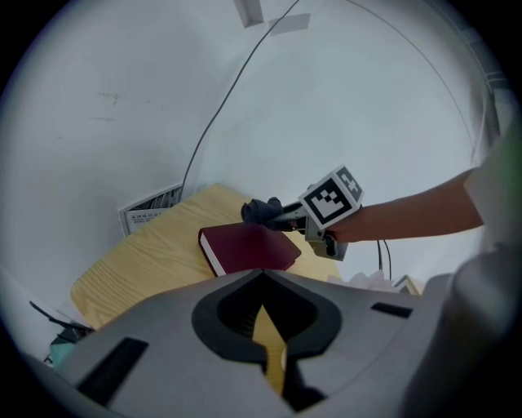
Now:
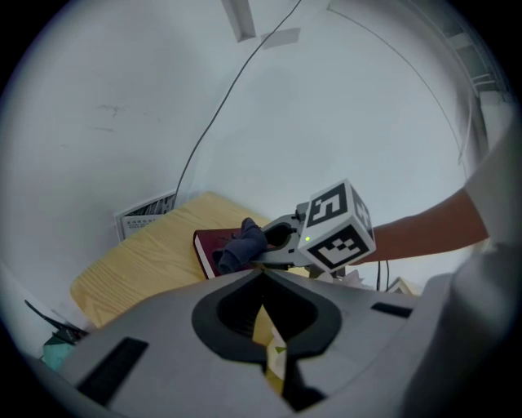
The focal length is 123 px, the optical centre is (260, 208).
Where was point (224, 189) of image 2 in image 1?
[232, 181]
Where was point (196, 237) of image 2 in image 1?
[202, 234]
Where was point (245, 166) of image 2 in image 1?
[255, 157]
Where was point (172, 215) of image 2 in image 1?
[179, 209]
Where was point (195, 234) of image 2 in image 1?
[200, 232]
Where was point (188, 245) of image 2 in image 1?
[195, 241]
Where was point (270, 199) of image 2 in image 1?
[280, 191]
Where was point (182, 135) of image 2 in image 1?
[187, 124]
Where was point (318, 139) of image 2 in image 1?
[332, 128]
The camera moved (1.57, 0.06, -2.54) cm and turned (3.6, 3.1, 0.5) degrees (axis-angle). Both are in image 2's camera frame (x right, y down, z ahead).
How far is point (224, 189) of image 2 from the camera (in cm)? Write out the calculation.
Same point in image 1: (232, 181)
Lens distortion: small
Without the rotation = (232, 181) rotated by (-3.6, -3.1, -0.5) degrees = (225, 189)
Shift in x = 225 − 224 = 1 px, too small to triangulate
Estimated depth ≈ 62.3 cm
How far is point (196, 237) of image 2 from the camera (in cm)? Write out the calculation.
Same point in image 1: (202, 234)
Lens distortion: small
Without the rotation = (202, 234) rotated by (-3.6, -3.1, -0.5) degrees = (193, 244)
Shift in y = 244 − 237 = 7 px, too small to triangulate
Estimated depth ≈ 26.1 cm
